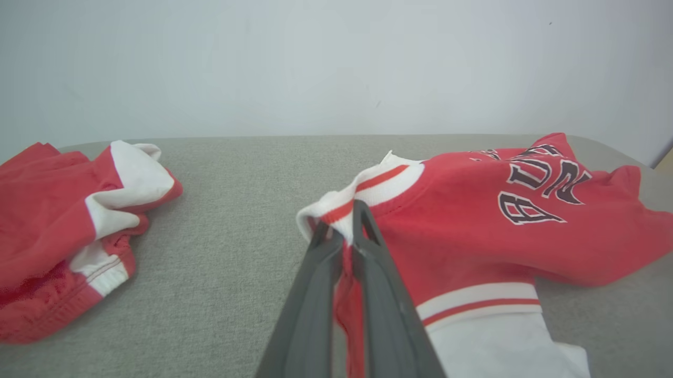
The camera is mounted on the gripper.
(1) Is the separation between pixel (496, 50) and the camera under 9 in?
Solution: no
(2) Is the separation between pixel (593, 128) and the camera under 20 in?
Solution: no
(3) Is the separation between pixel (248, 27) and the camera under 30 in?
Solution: yes
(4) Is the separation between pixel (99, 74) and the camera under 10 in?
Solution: no
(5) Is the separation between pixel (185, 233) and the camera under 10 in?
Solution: yes
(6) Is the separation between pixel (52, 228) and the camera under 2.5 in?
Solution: no
